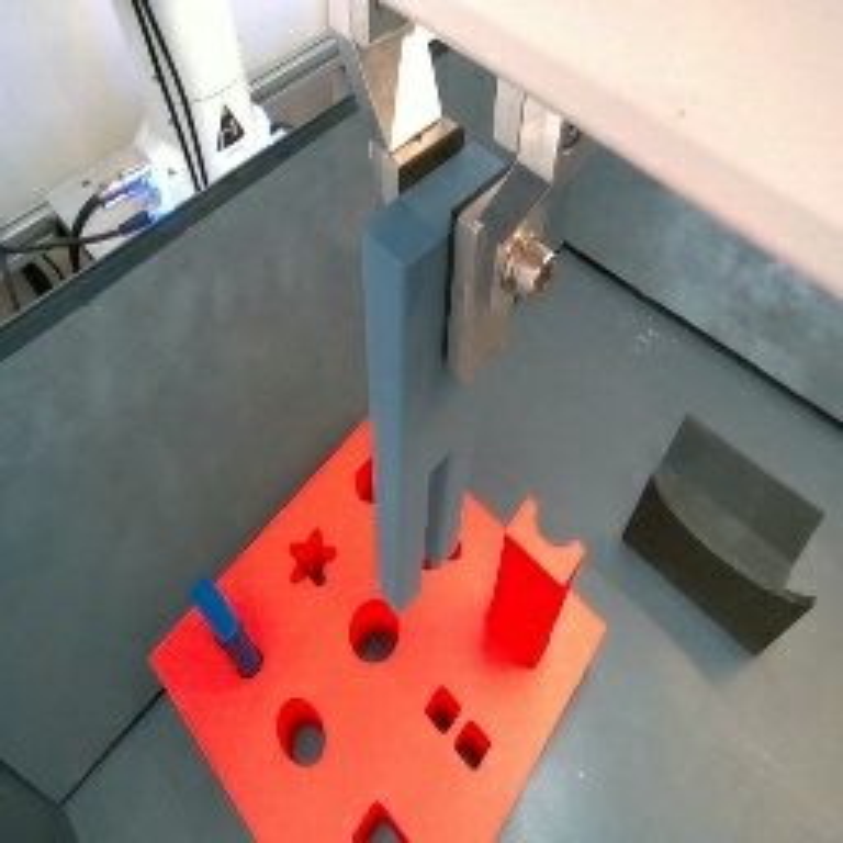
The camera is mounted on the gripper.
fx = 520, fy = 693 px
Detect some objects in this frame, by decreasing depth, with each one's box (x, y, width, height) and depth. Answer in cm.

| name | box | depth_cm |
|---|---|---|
| red board with holes | [151, 425, 452, 418] | 33.8 |
| red notched block | [487, 501, 96, 167] | 28.9 |

